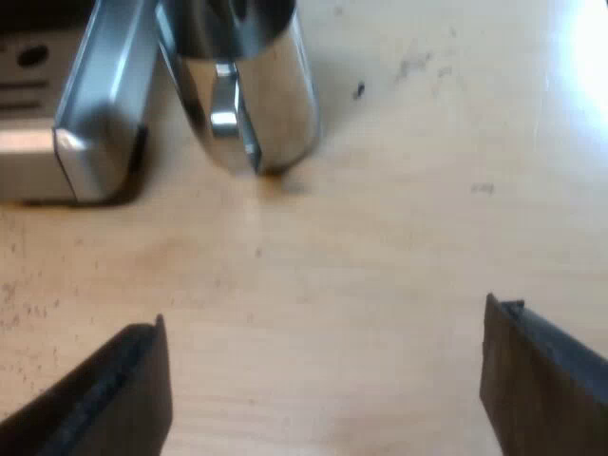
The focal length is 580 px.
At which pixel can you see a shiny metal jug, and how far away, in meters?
(256, 85), 0.290 meters

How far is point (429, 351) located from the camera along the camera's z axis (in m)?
0.284

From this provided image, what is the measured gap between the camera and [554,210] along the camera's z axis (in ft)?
1.033

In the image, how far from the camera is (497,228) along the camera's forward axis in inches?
12.42

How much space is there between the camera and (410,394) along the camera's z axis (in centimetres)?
27.4

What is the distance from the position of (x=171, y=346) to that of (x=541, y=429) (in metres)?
0.239

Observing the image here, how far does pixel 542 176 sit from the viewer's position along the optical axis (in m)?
0.328

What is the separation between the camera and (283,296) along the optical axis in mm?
310

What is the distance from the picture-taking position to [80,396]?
0.256 ft

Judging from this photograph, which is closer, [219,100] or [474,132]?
[219,100]

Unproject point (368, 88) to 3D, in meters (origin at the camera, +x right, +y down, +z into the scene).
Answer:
(0.036, -0.098, 0.379)

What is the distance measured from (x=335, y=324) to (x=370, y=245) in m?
0.050

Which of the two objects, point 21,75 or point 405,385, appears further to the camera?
point 21,75

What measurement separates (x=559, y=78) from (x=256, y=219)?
208 mm

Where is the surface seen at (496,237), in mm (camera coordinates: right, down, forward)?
(99, 0, 312)

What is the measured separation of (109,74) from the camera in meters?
0.336

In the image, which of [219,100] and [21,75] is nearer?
[219,100]

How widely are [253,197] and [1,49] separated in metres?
0.172
